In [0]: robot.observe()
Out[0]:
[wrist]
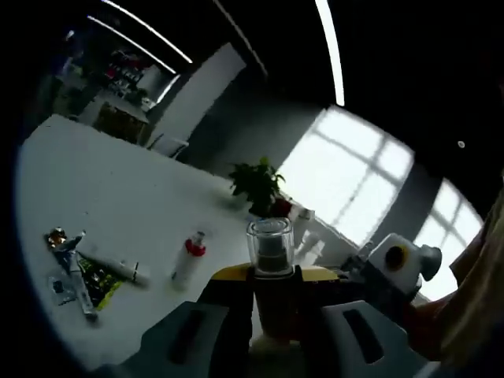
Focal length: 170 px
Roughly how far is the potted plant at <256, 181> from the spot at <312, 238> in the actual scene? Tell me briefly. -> Around 50.7 cm.
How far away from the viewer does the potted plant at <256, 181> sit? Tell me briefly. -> 105.1 cm or so.
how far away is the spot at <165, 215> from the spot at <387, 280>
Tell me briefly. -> Around 61.7 cm, point to point.
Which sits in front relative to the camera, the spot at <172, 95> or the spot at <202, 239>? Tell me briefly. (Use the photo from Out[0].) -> Closer: the spot at <202, 239>
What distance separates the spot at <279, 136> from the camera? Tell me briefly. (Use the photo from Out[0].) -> Around 265.2 cm.
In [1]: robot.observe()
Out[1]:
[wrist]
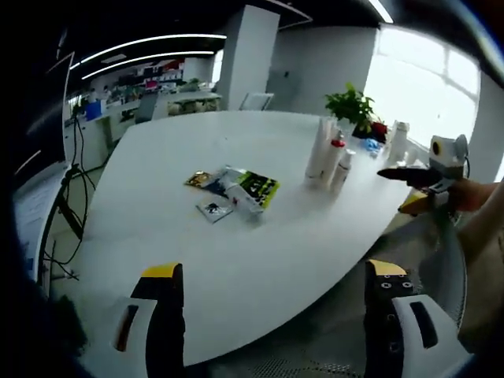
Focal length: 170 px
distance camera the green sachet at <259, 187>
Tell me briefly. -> 38.5 cm or so.
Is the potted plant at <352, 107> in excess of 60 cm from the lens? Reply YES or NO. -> YES
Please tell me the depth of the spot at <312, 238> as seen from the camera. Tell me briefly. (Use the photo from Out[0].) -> Estimated at 103.4 cm.
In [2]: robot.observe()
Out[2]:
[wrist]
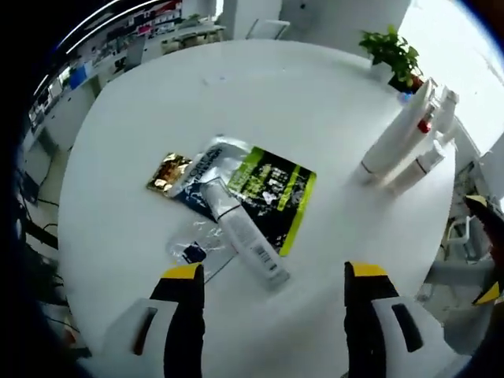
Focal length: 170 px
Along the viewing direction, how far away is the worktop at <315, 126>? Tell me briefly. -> Roughly 27.6 cm.
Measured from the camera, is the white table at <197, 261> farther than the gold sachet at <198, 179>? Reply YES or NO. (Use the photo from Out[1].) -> NO
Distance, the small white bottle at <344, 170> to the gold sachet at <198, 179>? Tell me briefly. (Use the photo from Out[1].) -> About 35.1 cm.
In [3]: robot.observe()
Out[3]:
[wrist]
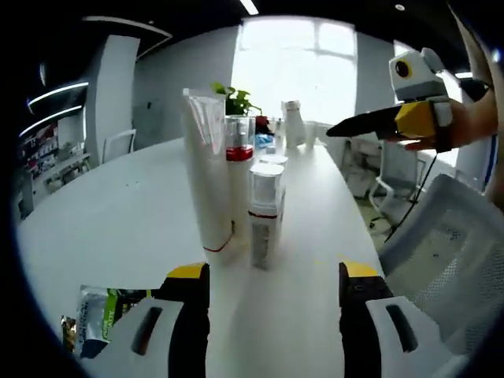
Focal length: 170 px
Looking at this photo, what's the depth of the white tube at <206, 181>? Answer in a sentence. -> It's roughly 13.1 cm from the lens.
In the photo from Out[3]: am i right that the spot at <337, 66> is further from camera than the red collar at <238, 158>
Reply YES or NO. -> YES
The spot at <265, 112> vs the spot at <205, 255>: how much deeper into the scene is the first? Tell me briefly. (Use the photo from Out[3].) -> Around 190.3 cm deeper.
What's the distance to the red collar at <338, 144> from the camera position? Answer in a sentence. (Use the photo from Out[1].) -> The red collar at <338, 144> sits about 36.5 cm away.
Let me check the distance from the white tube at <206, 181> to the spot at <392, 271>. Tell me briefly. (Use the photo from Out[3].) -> Roughly 27.3 cm.
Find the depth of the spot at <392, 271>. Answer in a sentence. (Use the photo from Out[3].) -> The spot at <392, 271> sits about 17.8 cm away.
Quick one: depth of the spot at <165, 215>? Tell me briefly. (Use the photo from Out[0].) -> 50.0 cm, roughly.
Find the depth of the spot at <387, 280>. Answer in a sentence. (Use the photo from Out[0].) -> The spot at <387, 280> sits about 12.3 cm away.
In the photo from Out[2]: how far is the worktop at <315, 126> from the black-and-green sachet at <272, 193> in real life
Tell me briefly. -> Roughly 16.4 cm in a straight line.
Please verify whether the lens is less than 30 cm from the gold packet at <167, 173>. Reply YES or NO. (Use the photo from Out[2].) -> YES
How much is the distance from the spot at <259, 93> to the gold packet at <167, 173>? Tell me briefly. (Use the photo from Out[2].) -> Approximately 24.5 cm.
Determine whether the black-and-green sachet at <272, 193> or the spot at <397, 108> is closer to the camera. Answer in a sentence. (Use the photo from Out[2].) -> The black-and-green sachet at <272, 193> is closest.
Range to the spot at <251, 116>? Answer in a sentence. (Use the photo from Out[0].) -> Its depth is about 289.0 cm.
